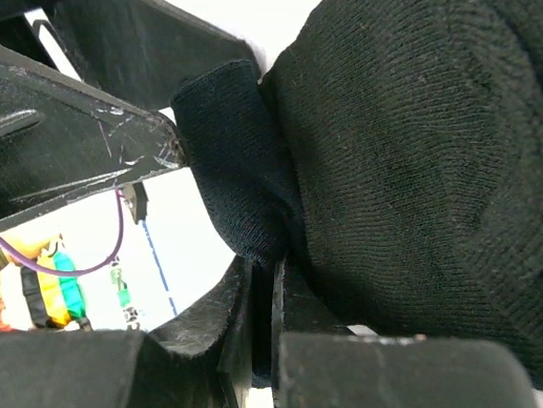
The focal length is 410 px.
the point at (481,330) depth (from camera) ... 0.078 m
the point at (491,103) depth estimate ... 0.067 m
distance from camera to the point at (481,8) ... 0.065 m
the point at (491,103) / the point at (117,78) distance ... 0.143 m
